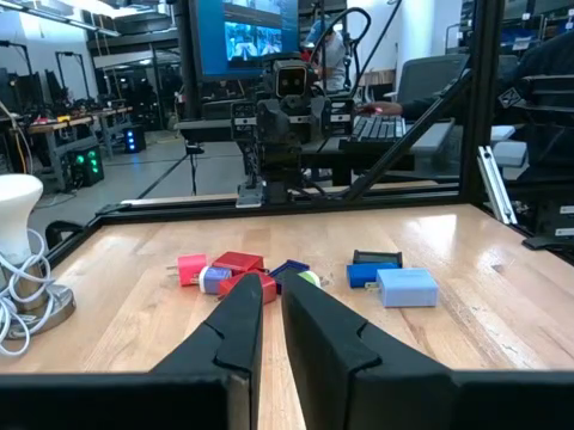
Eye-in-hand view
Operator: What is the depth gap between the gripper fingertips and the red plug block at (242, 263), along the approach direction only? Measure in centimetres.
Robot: ~34.4 cm
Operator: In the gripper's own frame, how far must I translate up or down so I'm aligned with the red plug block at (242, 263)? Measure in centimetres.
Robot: 16.4 cm down
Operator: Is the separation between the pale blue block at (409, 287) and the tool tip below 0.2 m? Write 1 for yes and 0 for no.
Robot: 0
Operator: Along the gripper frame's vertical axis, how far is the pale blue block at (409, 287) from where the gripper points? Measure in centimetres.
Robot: 15.6 cm down
